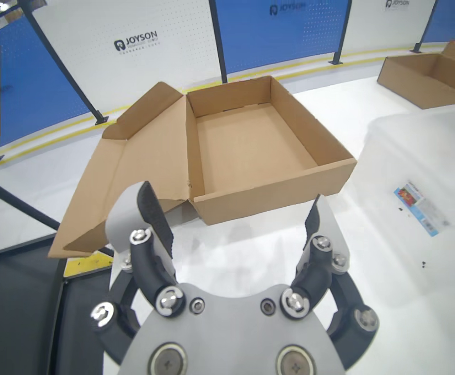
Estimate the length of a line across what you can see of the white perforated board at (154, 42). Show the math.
Actual span ≈ 126.9 cm
Edge pixels: (61, 58), (213, 32)
Span in pixels = √((213 - 61)² + (58 - 32)²) = 154 px
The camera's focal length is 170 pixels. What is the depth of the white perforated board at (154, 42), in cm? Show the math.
Distance = focal length × actual span / span in pixels = 170 × 126.9 / 154 = 140.1 cm
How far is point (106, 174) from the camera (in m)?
0.37
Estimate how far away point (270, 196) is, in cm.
22.9
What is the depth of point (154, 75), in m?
1.55
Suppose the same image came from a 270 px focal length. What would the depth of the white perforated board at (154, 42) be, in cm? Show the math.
Distance = focal length × actual span / span in pixels = 270 × 126.9 / 154 = 222.5 cm
